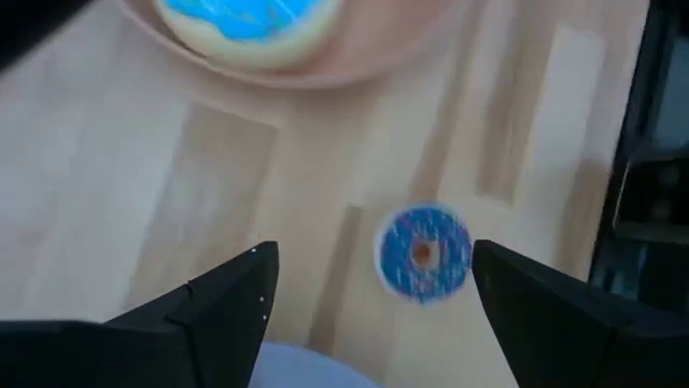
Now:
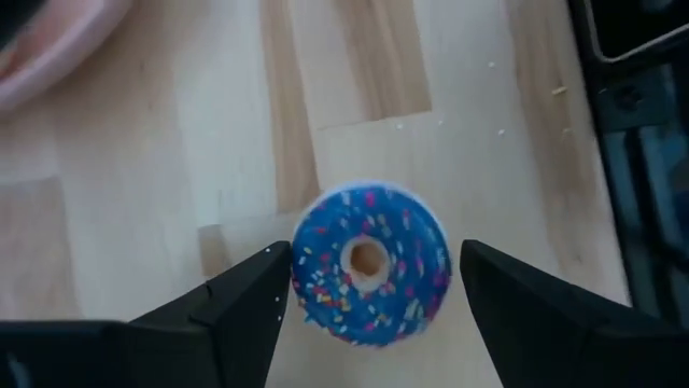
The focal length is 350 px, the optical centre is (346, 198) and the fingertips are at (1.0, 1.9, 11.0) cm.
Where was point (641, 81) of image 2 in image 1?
[626, 248]
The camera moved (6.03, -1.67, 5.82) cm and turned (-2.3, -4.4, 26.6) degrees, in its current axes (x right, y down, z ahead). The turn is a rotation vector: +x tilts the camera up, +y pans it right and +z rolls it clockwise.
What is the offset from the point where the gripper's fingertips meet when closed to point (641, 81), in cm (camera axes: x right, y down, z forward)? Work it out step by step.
Same point in image 1: (626, 248)
Lens distortion: small, but the parallax is too slight for a reliable depth
Estimated depth ≈ 10.1 cm
Right of the camera = (x - centre x) * depth / focal length = (641 - 346) * 10.1 / 350 = 8.5 cm
Down from the camera = (y - centre y) * depth / focal length = (81 - 198) * 10.1 / 350 = -3.4 cm
Offset = (right, down, depth) - fingertips = (8.5, -3.4, 10.1) - (1.0, 1.9, 11.0) = (7.5, -5.3, -0.9) cm
Between the fingers? no
